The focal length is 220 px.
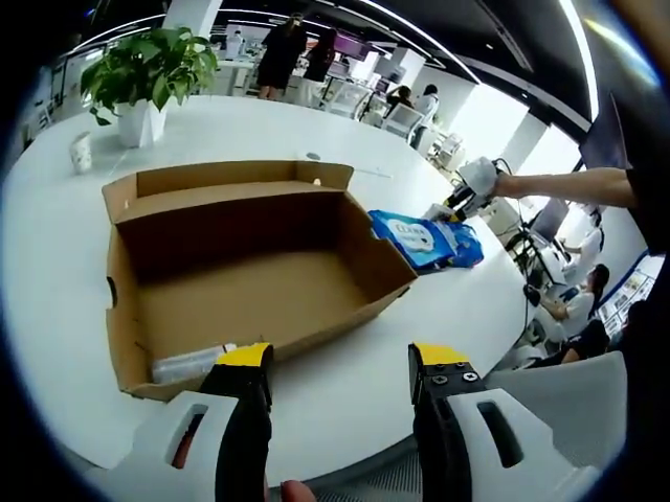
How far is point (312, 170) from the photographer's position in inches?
14.00

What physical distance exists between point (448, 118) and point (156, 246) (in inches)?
242.11

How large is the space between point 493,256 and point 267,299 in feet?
2.20

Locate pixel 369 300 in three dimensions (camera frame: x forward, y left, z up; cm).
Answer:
(29.4, -3.5, -7.0)

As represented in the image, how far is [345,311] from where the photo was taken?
0.894 feet

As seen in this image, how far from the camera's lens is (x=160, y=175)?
9.30 inches

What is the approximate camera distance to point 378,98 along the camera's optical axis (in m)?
3.12

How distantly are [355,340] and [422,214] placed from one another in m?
0.41

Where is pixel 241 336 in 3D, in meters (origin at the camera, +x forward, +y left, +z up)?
(0.201, 0.107, -0.091)

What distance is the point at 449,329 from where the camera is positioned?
32.1 cm

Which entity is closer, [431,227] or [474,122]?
[431,227]

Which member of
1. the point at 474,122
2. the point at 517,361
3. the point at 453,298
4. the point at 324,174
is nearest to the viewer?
the point at 324,174

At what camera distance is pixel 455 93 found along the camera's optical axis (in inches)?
163.63

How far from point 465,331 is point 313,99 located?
9.498 feet

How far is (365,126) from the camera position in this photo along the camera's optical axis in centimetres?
104.1

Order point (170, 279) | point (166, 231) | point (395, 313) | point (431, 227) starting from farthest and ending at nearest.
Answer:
point (431, 227) → point (395, 313) → point (170, 279) → point (166, 231)

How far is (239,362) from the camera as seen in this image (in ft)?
0.26

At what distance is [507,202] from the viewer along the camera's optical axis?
1.76 metres

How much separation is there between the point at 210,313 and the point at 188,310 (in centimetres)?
2.7

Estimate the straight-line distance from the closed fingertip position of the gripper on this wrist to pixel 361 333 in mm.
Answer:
153

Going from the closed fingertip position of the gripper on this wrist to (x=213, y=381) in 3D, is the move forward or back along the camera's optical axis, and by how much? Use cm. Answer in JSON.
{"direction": "back", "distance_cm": 6.0}

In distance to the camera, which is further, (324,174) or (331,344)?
(324,174)

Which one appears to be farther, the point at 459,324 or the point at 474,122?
the point at 474,122

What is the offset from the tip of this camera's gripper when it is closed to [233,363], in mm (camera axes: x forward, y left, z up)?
(-45, 45, 0)

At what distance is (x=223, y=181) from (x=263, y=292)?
0.20 meters

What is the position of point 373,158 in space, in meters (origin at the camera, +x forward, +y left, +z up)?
(0.694, -0.100, 0.304)

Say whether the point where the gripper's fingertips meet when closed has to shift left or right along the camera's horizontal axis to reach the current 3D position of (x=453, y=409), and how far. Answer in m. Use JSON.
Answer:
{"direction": "right", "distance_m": 0.038}
